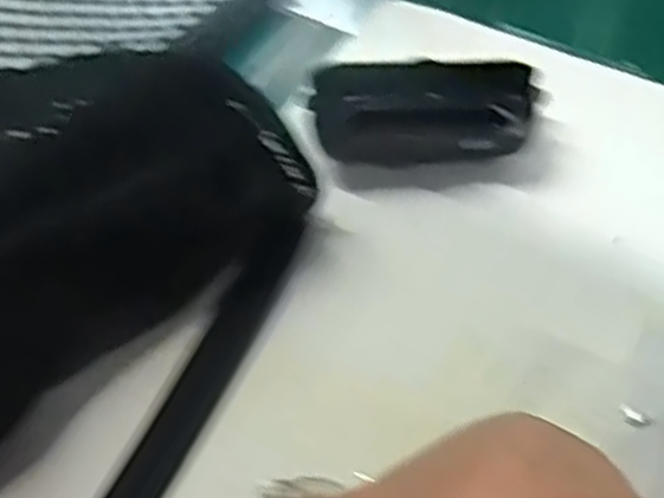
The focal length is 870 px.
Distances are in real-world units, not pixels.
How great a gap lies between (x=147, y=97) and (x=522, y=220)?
0.552 feet

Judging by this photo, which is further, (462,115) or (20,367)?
(462,115)

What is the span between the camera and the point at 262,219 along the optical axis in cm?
39.3

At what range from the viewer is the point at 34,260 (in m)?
0.361

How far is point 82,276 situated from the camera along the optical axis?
1.206 feet

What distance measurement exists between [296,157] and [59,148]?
9.5cm

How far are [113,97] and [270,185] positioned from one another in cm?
7.0

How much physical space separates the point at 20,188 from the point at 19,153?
1.4 centimetres

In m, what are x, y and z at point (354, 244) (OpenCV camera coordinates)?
(0.011, -0.001, 0.399)

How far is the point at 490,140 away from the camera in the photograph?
424 millimetres

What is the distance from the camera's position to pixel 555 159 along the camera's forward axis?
414 mm

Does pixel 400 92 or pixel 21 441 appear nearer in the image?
pixel 21 441

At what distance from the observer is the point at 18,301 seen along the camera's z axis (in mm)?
359

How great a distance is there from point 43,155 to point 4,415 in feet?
0.342

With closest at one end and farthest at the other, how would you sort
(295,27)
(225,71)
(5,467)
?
(5,467)
(225,71)
(295,27)

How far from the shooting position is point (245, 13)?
0.503 m

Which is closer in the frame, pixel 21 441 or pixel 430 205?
pixel 21 441

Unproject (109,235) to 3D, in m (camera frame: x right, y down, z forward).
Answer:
(-0.089, -0.003, 0.371)

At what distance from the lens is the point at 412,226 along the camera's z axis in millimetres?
403

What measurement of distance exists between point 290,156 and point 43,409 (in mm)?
148

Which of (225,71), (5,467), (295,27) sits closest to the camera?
(5,467)

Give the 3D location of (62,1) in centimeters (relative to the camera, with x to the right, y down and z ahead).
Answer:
(-14.1, -12.8, 51.2)

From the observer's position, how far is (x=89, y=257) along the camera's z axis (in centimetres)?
36.8
